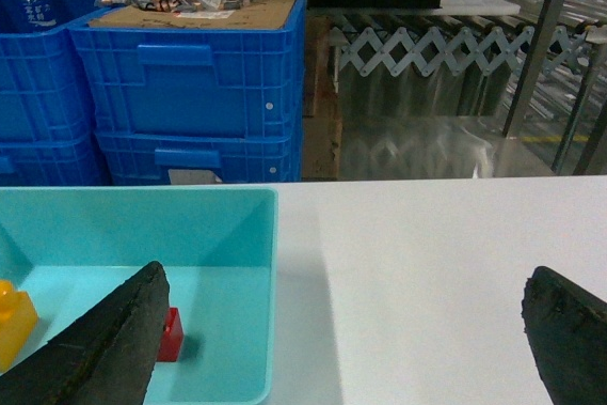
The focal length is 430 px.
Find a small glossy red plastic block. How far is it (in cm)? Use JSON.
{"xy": [173, 333], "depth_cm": 35.3}
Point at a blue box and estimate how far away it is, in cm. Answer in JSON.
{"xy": [187, 82], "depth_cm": 61.7}
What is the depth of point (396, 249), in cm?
50.7
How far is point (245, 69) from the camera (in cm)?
60.0
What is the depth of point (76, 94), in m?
0.638
